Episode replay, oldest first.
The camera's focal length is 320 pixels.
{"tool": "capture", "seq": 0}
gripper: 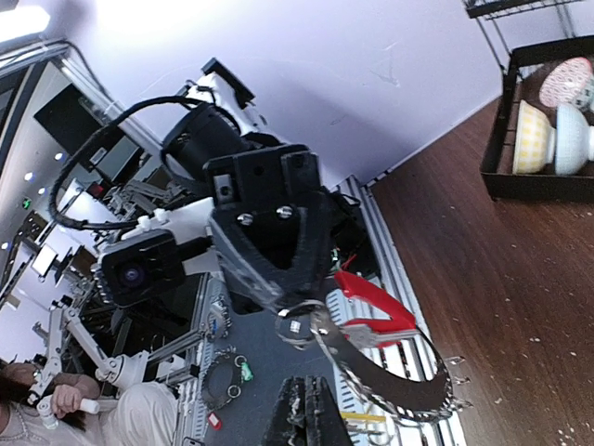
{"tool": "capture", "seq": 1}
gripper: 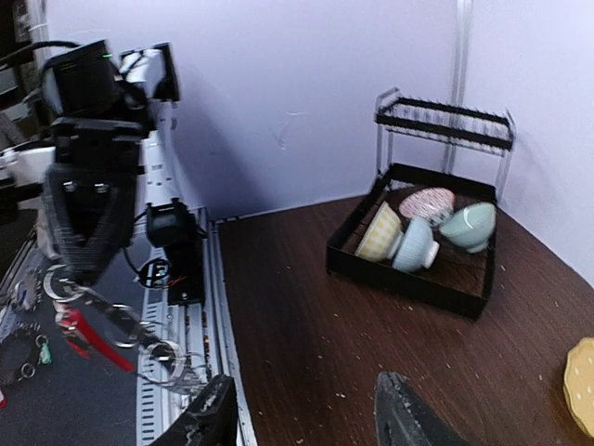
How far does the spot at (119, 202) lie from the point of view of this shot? roughly 168 millimetres
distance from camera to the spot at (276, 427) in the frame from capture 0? roughly 64 millimetres
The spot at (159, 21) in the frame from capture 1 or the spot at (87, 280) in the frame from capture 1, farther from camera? the spot at (159, 21) in the frame from capture 1
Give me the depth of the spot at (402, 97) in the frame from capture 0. roughly 648 millimetres
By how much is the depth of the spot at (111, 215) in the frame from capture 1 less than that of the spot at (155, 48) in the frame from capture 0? 388 millimetres
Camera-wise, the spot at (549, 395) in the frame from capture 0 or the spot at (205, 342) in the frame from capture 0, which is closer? the spot at (549, 395) in the frame from capture 0
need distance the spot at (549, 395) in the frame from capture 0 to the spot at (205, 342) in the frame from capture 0 roughly 729 millimetres
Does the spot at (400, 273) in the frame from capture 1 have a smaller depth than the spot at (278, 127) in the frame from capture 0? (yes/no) yes
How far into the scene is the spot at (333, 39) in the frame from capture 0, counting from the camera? roughly 572 millimetres
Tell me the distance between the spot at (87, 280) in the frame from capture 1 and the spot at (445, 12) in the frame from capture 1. roughly 921 millimetres
